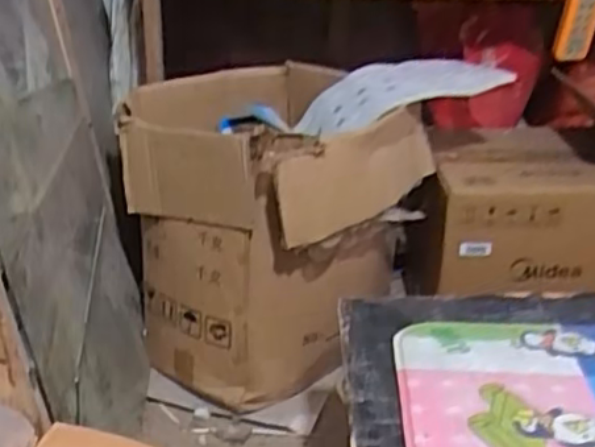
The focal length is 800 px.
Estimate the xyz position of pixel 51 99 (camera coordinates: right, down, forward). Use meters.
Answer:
(-0.339, -0.169, 1.105)

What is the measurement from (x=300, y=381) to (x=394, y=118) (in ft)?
1.487

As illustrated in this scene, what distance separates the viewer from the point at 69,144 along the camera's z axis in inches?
46.66

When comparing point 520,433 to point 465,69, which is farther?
point 465,69

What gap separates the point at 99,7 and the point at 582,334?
994 millimetres

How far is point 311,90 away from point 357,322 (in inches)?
23.06

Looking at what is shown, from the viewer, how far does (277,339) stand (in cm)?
119.6

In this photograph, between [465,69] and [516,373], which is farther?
[465,69]

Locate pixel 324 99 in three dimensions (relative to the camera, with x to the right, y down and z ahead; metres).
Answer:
(0.045, -0.213, 1.430)

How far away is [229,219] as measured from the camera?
1.250 m

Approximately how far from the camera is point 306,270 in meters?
1.188

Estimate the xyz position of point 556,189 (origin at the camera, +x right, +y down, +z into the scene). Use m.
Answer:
(0.416, -0.052, 1.325)

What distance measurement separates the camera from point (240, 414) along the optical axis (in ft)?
4.237

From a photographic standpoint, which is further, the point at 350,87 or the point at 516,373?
the point at 350,87

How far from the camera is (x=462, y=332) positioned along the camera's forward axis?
1.003 m

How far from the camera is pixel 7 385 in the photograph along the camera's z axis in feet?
2.684

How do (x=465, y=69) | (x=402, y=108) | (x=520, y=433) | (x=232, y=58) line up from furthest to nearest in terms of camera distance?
(x=232, y=58) > (x=465, y=69) > (x=402, y=108) > (x=520, y=433)

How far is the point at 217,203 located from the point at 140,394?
1.128 feet

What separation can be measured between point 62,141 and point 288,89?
49.2 cm

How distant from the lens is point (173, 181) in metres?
1.280

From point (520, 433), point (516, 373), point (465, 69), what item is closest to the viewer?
point (520, 433)

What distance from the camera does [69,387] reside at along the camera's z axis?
3.219 feet

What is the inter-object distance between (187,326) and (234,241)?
0.659 feet
